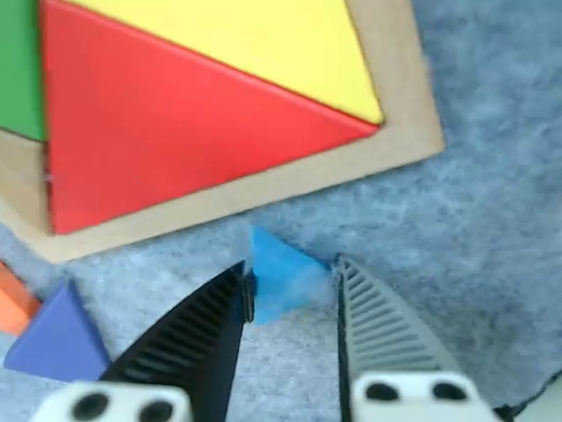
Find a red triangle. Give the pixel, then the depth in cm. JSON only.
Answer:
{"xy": [167, 133], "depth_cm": 9.1}

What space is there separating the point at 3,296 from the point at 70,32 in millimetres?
107

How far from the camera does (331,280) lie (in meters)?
0.12

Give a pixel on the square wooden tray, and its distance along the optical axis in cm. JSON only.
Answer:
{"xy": [399, 155], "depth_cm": 8.8}

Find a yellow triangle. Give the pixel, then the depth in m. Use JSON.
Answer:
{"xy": [255, 39], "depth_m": 0.075}

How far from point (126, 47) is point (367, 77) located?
0.159 ft

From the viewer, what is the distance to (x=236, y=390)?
180 mm

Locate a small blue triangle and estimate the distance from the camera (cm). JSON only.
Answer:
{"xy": [286, 280], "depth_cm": 11.9}

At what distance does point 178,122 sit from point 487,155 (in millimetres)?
72

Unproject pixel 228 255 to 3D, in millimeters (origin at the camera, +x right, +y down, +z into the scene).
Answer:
(-17, 14, 127)

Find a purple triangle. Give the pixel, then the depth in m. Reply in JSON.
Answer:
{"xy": [57, 338], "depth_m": 0.152}

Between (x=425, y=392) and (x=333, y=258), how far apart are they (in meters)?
0.05

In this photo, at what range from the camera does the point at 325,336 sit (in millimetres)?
147

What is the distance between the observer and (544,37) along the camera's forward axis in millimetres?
76

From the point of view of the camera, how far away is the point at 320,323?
0.467 feet

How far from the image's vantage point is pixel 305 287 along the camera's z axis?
4.73 inches

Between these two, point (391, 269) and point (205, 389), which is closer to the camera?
point (205, 389)

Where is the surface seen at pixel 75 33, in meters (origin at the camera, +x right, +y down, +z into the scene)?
(-0.042, -0.036, 0.080)

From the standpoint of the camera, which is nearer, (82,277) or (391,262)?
(391,262)

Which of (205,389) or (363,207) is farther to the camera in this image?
(363,207)

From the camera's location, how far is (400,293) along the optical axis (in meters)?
0.13

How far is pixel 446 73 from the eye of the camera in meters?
0.08
